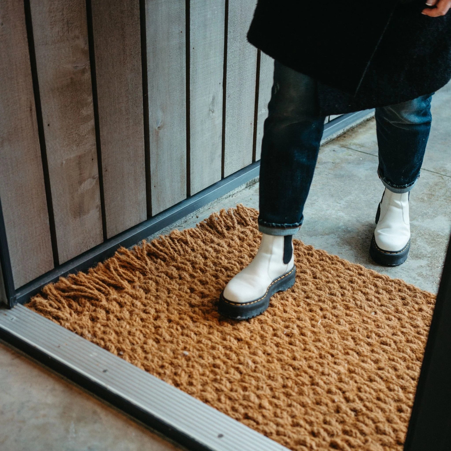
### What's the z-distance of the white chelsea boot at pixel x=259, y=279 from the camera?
about 274.7 cm

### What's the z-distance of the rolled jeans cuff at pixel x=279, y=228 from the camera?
about 272.9 cm

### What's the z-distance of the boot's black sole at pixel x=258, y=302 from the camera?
about 272.5 cm

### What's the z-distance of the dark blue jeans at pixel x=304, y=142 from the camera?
about 261.8 cm

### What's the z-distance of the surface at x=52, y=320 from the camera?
about 268.4 cm

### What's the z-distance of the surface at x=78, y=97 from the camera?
about 271.7 cm

